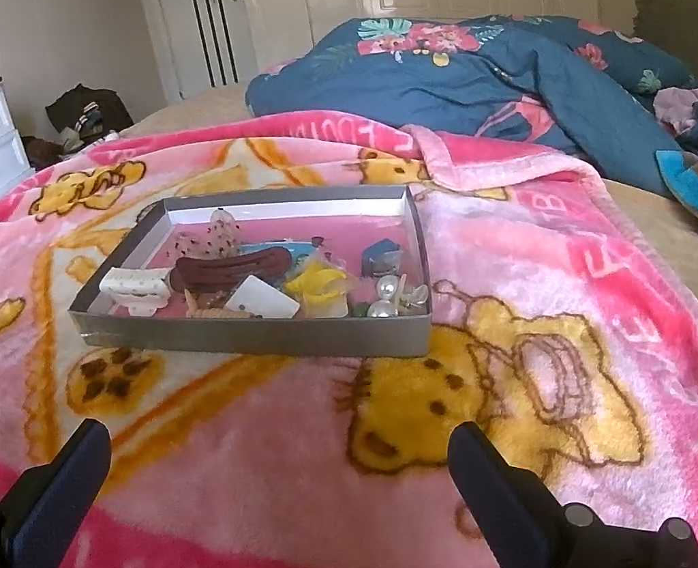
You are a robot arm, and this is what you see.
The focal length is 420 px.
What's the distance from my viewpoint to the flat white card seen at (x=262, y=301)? About 33.7cm from the camera.
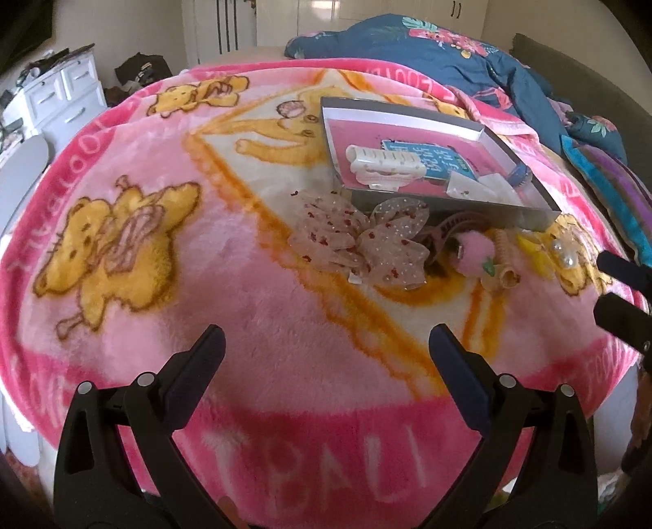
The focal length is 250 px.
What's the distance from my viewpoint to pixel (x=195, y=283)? About 15.7cm from the camera.
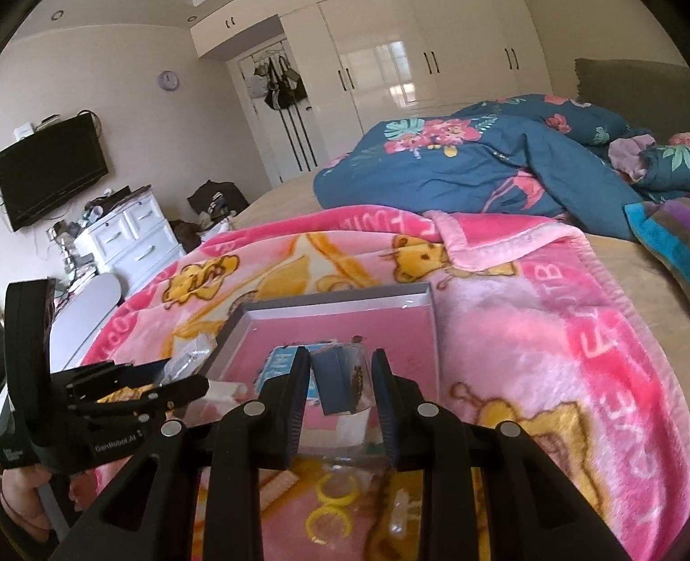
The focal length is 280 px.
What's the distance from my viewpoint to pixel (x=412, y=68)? About 188.2cm from the camera.
